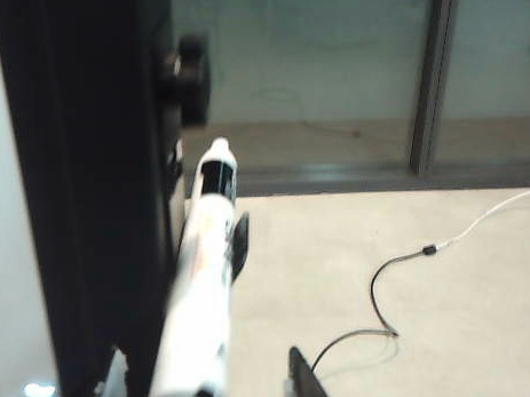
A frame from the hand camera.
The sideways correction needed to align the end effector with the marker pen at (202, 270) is 5 mm to the left.
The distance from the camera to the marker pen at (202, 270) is 129 mm.
